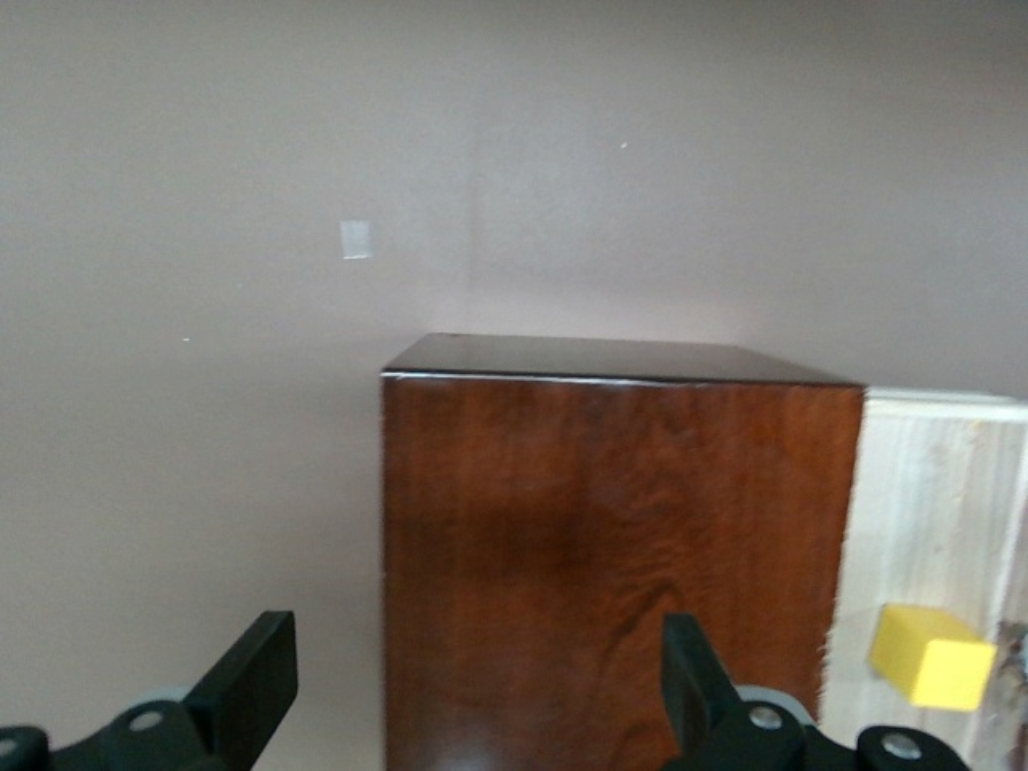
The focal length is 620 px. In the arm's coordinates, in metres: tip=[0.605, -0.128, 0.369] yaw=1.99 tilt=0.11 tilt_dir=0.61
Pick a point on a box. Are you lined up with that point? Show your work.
Box: pixel (611, 514)
Spot straight below the gripper: (492, 450)
Offset right in the picture ≈ 0.062 m
Offset up in the picture ≈ -0.038 m
Picture right, in the arm's axes = (cos(yaw), sin(yaw)) = (cos(1.99), sin(1.99)) = (-0.407, 0.913)
Picture up, in the arm's axes = (-sin(yaw), cos(yaw)) = (-0.913, -0.407)
Move = offset right * picture right + offset up * picture up = 0.062 * (-0.407, 0.913) + (-0.038) * (-0.913, -0.407) = (0.009, 0.072) m
New position = tip + move = (0.605, -0.128) + (0.009, 0.072) = (0.614, -0.056) m
Distance to move = sqrt(0.009^2 + 0.072^2) = 0.073 m
Lined up (within 0.02 m)? 0.073 >= 0.02, so no
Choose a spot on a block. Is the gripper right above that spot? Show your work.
Block: pixel (930, 656)
Spot straight below the gripper: (492, 450)
Offset right in the picture ≈ 0.287 m
Offset up in the picture ≈ -0.166 m
Picture right, in the arm's axes = (cos(yaw), sin(yaw)) = (cos(1.99), sin(1.99)) = (-0.407, 0.913)
Picture up, in the arm's axes = (-sin(yaw), cos(yaw)) = (-0.913, -0.407)
Move = offset right * picture right + offset up * picture up = 0.287 * (-0.407, 0.913) + (-0.166) * (-0.913, -0.407) = (0.035, 0.330) m
New position = tip + move = (0.605, -0.128) + (0.035, 0.330) = (0.640, 0.202) m
Distance to move = sqrt(0.035^2 + 0.330^2) = 0.332 m
Lined up (within 0.02 m)? 0.332 >= 0.02, so no
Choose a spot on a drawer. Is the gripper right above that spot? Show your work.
Drawer: pixel (940, 500)
Spot straight below the gripper: (492, 450)
Offset right in the picture ≈ 0.320 m
Offset up in the picture ≈ -0.077 m
Picture right, in the arm's axes = (cos(yaw), sin(yaw)) = (cos(1.99), sin(1.99)) = (-0.407, 0.913)
Picture up, in the arm's axes = (-sin(yaw), cos(yaw)) = (-0.913, -0.407)
Move = offset right * picture right + offset up * picture up = 0.320 * (-0.407, 0.913) + (-0.077) * (-0.913, -0.407) = (-0.060, 0.323) m
New position = tip + move = (0.605, -0.128) + (-0.060, 0.323) = (0.545, 0.195) m
Distance to move = sqrt((-0.060)^2 + 0.323^2) = 0.329 m
Lined up (within 0.02 m)? 0.329 >= 0.02, so no
